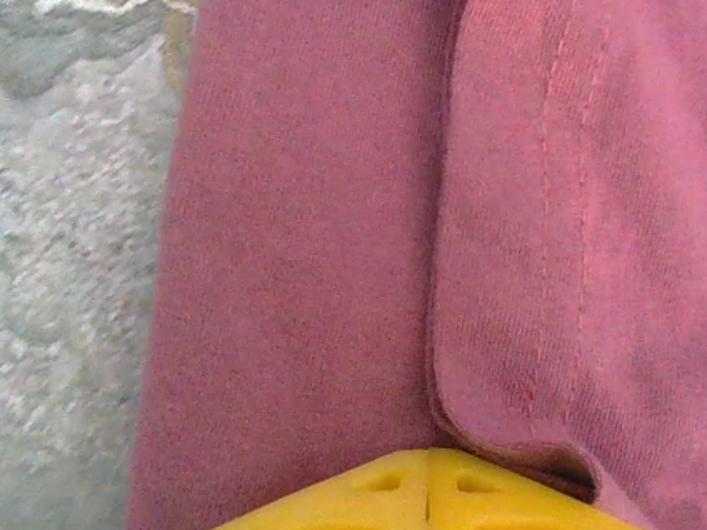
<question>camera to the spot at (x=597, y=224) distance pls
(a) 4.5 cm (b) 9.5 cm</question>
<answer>(b)</answer>
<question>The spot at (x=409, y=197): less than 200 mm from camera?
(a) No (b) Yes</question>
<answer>(b)</answer>
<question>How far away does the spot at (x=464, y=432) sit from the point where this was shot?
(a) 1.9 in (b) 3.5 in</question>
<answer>(b)</answer>
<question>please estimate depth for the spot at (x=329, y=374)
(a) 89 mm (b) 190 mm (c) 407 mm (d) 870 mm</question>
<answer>(a)</answer>
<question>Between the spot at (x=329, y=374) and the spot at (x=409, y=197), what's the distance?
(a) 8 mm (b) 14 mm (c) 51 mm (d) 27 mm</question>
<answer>(d)</answer>
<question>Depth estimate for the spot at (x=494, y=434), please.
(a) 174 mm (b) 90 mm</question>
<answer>(b)</answer>
